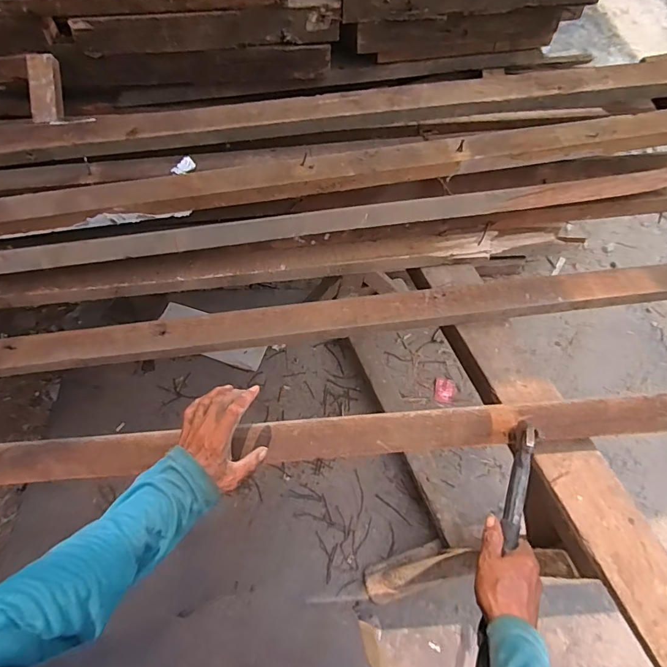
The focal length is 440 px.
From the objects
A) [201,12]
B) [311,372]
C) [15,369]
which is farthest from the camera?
[311,372]

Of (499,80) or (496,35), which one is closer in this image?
(499,80)

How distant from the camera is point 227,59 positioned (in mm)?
1028

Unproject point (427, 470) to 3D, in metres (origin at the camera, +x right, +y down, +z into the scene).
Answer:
(0.285, 0.419, 1.451)

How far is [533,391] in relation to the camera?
80.6cm

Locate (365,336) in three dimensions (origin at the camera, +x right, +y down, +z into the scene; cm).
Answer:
(10.4, 0.4, 152.2)

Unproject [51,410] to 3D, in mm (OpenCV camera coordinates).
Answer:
(-987, 265, 1476)

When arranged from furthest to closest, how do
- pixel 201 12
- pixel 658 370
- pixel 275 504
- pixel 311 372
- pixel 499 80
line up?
pixel 658 370 > pixel 311 372 > pixel 275 504 > pixel 201 12 > pixel 499 80

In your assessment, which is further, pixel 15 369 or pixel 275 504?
pixel 275 504

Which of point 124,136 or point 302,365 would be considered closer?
point 124,136

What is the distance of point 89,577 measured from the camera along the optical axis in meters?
0.435

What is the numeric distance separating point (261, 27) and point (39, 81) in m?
0.523

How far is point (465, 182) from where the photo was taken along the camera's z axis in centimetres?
88.5

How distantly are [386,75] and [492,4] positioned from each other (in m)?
0.287

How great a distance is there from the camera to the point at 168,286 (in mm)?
822

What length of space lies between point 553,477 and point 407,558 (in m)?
0.745

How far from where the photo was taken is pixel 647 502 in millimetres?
1517

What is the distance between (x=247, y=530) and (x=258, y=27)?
1.372m

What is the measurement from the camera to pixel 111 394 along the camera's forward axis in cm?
155.3

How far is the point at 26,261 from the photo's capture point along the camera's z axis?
747 millimetres

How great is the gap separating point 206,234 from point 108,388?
1.045 m

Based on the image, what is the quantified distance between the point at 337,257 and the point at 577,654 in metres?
1.298

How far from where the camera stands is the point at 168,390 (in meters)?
1.564
